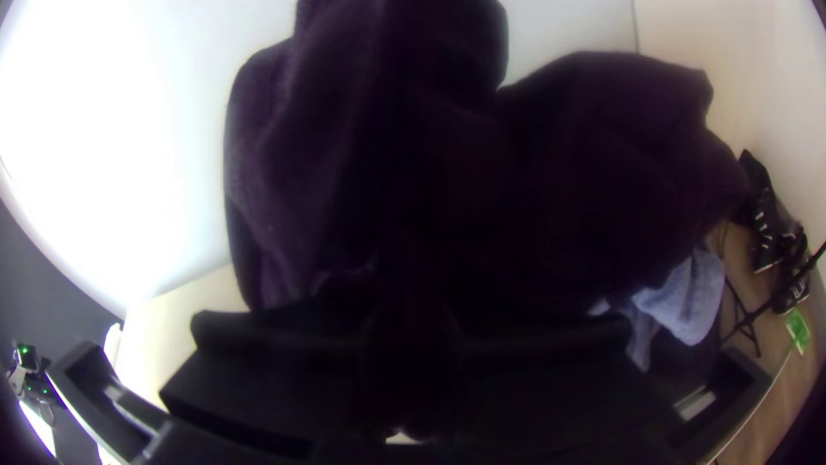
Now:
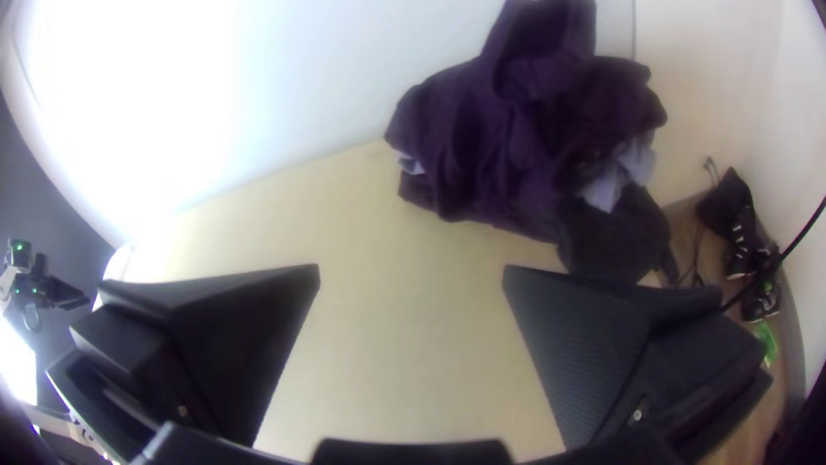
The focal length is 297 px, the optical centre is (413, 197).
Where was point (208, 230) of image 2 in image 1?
[175, 326]
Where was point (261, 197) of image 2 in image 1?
[215, 294]
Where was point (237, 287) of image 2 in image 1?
on the gripper
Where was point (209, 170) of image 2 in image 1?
[174, 250]
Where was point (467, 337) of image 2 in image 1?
out of view
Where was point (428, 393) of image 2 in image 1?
out of view
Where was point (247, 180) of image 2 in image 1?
[212, 258]
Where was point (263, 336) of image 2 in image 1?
on the gripper
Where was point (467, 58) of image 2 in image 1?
hidden
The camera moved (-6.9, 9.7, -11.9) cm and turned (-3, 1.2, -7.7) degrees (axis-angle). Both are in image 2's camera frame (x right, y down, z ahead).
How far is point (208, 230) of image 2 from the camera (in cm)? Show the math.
Same point in image 1: (175, 326)
Lens distortion: too large to triangulate
Depth by eye: about 51.7 cm
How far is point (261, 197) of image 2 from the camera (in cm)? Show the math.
Same point in image 1: (215, 294)
Lens distortion: too large to triangulate
Depth by eye: about 51.8 cm
